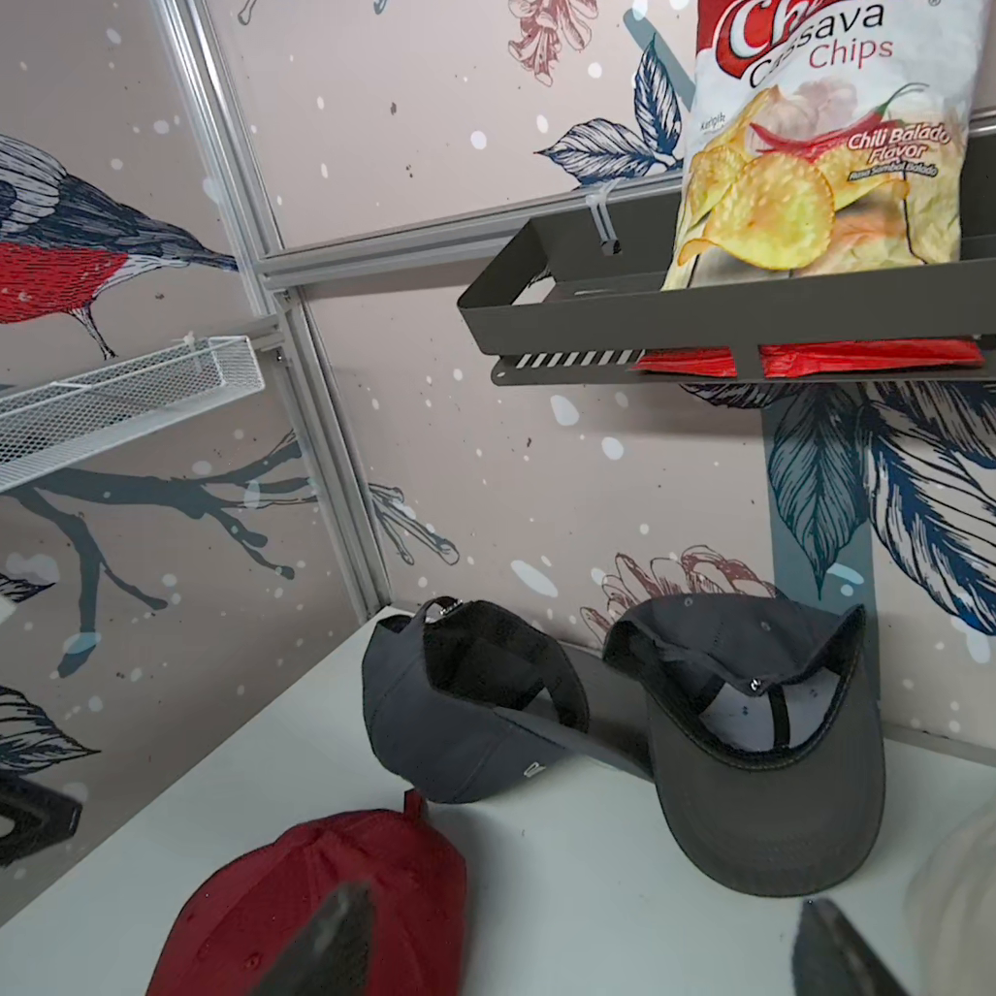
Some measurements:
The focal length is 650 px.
**What's the depth to the cap fabric at [756, 673]? Answer in a sentence.**
The cap fabric at [756, 673] sits about 536 mm away.

**Width across the cap fabric at [756, 673], please. Tell me briefly.**
Roughly 162 mm.

